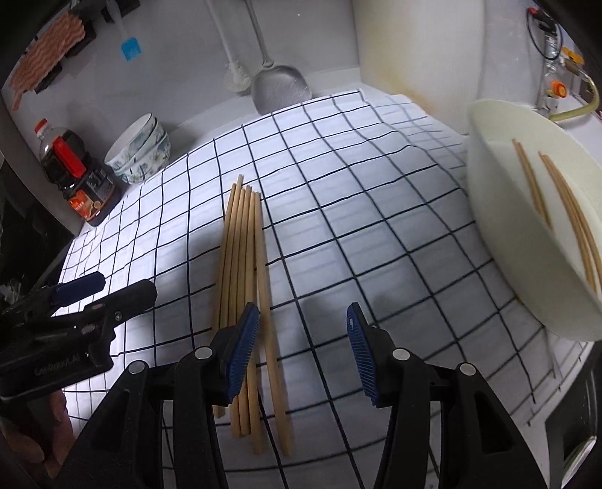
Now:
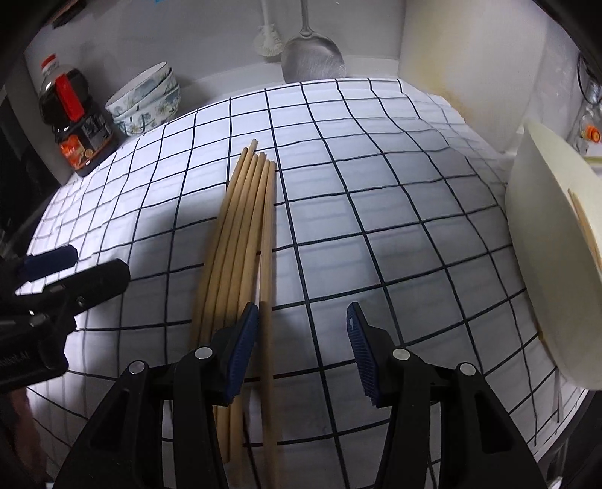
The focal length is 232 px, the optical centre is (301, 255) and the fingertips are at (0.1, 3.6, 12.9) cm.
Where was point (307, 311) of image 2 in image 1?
[296, 306]
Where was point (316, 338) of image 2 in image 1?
[306, 325]
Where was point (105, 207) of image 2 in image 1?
[124, 250]
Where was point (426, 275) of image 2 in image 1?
[392, 262]
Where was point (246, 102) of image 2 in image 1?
[228, 140]
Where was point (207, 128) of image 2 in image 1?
[199, 169]
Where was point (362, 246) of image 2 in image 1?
[335, 249]
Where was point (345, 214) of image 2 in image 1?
[319, 225]
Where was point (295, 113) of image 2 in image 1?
[271, 143]
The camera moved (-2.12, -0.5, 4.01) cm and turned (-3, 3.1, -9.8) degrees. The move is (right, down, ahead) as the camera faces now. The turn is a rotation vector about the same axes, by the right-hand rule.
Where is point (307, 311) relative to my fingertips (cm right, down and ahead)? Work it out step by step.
Match in image 1: (296, 306)
Lens distortion: small
Corrected for the turn = (296, 306) rotated by (3, -3.1, 9.8) degrees = (276, 291)
Parallax in x = 276 - 307 = -31 px
Pixels from centre = 276 - 301 = -25 px
Depth = (focal length · move right - pixels from centre · move ahead) / parallax = (232 · (-2.12) - (-25) · 4.01) / (-31) = (-491.84 - (-100.25)) / (-31) = -391.59 / (-31) = 12.6 cm
Right of the camera = (x - centre x) · depth / focal length = (307 - 301) · 12.6 / 232 = 0.3 cm
Down from the camera = (y - centre y) · depth / focal length = (311 - 255) · 12.6 / 232 = 3.0 cm
From the fingertips = (right, down, depth) - fingertips = (0.3, 3.0, 12.6) - (0.1, 3.6, 12.9) = (0.2, -0.6, -0.3) cm
Would closing now pinch that exact spot? yes
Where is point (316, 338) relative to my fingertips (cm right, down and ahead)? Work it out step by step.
Match in image 1: (306, 325)
Lens distortion: small
Corrected for the turn = (306, 325) rotated by (3, -3.1, 9.8) degrees = (283, 311)
Parallax in x = 283 - 316 = -33 px
Pixels from centre = 283 - 301 = -18 px
Depth = (focal length · move right - pixels from centre · move ahead) / parallax = (232 · (-2.12) - (-18) · 4.01) / (-33) = (-491.84 - (-72.18)) / (-33) = -419.66 / (-33) = 12.7 cm
Right of the camera ≈ 0.8 cm
Down from the camera ≈ 4.8 cm
From the fingertips = (right, down, depth) - fingertips = (0.8, 4.8, 12.7) - (0.1, 3.6, 12.9) = (0.7, 1.2, -0.2) cm
Would closing now pinch that exact spot? maybe
